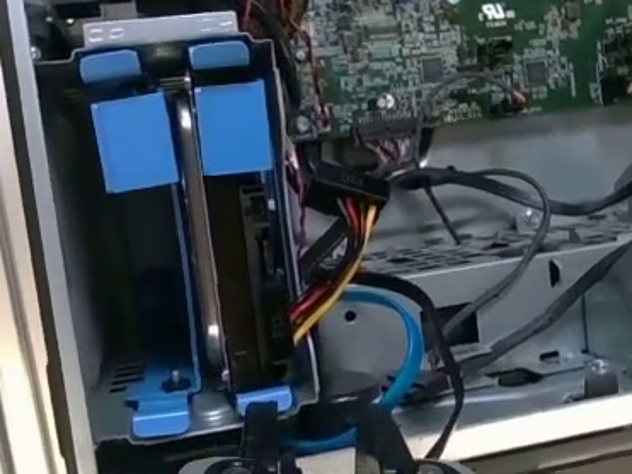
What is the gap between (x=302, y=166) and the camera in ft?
1.125

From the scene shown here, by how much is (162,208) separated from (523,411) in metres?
0.195

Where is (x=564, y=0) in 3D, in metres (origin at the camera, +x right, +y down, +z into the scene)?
(0.131, -0.125, 0.364)

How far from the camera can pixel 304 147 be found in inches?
13.30

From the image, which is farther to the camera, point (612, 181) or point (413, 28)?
point (612, 181)

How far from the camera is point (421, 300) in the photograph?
0.241 metres

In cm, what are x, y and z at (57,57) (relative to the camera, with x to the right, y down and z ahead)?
(-7.5, -5.2, 18.9)

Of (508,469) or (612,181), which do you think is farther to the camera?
(612,181)

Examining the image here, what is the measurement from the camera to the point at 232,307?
20.3cm

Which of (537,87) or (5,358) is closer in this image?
(5,358)

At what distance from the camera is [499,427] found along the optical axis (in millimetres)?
207

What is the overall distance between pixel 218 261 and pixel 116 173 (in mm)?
40

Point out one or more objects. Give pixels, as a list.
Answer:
- drive cage (169, 213)
- blue sata cable (414, 346)

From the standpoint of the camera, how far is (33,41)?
0.173 meters

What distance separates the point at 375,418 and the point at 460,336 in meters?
0.127

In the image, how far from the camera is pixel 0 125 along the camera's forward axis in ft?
1.084

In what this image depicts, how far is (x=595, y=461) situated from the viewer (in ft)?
0.702

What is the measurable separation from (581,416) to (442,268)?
85 mm
